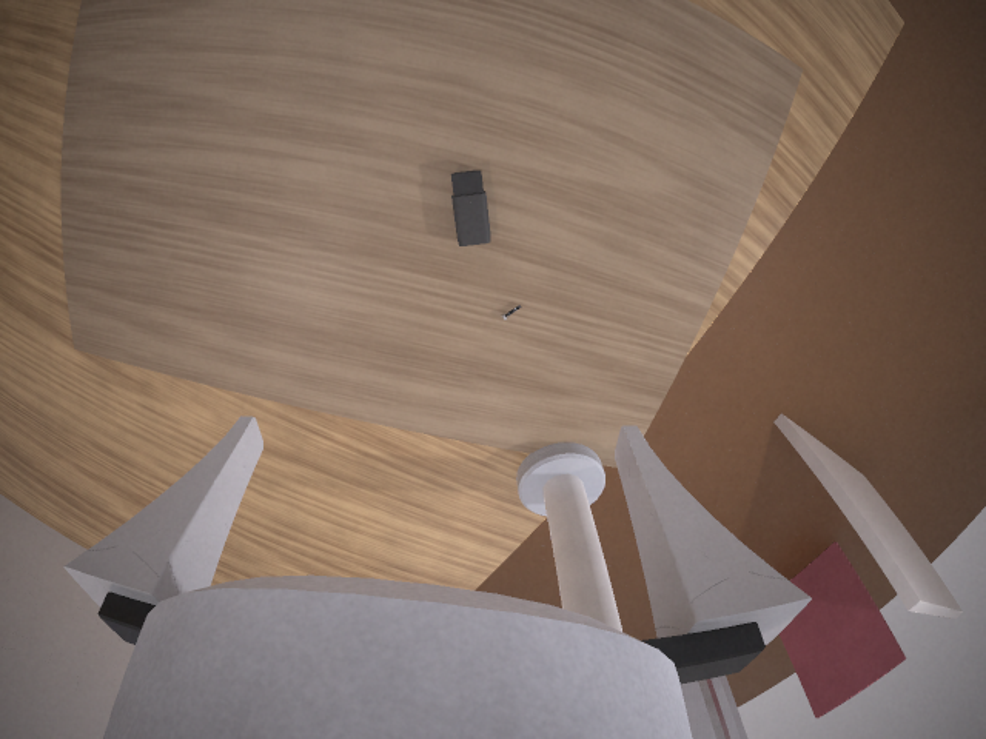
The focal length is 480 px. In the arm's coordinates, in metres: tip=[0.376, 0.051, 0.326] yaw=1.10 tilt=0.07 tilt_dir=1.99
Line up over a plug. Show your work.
Plug: pixel (470, 208)
Where the gripper would land: (450, 210)
Gap right in the image ~ 0.014 m
Gap up in the image ~ 0.005 m
Image right, in the arm's axes = (cos(yaw), sin(yaw)) = (cos(1.10), sin(1.10)) = (0.454, 0.891)
Image up, in the arm's axes = (-sin(yaw), cos(yaw)) = (-0.891, 0.454)
Move = gap right * image right + gap up * image up = 0.014 * (0.454, 0.891) + 0.005 * (-0.891, 0.454) = (0.002, 0.015) m
Target = tip + move = (0.376, 0.051) + (0.002, 0.015) = (0.378, 0.066) m
Length of the move = sqrt(0.002**2 + 0.015**2) = 0.015 m
Lined up before moving (within 0.02 m)? 0.015 < 0.02, so yes
